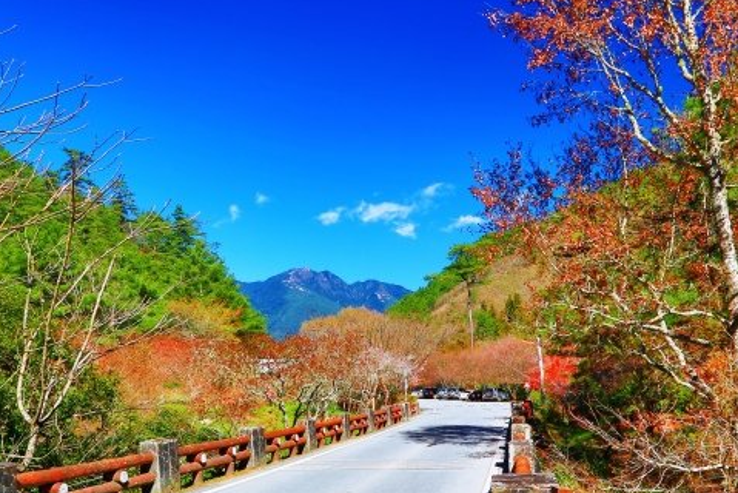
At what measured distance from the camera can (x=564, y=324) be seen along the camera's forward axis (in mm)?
12812

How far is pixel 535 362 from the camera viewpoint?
6345 centimetres

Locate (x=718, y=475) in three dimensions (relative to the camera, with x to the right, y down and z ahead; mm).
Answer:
(5610, 3672, 11009)

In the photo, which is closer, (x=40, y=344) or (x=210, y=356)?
(x=40, y=344)

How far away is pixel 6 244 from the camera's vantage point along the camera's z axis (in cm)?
2847

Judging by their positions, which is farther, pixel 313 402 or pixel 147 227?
pixel 313 402

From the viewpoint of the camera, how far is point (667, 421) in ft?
41.7

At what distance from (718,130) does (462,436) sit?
623 inches

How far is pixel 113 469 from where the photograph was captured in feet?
34.3

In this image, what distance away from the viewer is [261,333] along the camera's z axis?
56283mm

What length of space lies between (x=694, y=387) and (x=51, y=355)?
1176cm

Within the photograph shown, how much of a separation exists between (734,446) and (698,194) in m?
5.48

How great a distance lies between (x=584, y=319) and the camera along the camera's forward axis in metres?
12.6

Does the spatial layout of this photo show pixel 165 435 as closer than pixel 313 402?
Yes

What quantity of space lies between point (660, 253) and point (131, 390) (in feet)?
58.9

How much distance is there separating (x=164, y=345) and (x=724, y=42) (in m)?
27.6

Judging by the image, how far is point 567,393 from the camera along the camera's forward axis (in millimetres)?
28168

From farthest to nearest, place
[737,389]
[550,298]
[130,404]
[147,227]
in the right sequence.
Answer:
[130,404] > [550,298] > [737,389] > [147,227]

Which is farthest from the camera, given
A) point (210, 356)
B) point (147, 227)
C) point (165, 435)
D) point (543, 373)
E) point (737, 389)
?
point (543, 373)

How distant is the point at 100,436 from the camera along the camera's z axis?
1458cm

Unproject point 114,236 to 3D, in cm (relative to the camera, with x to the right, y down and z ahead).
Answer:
(-1926, -75, 5262)

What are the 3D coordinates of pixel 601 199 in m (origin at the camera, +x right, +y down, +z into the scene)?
(4.15, -0.84, 12.27)

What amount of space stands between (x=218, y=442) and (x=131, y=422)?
465cm
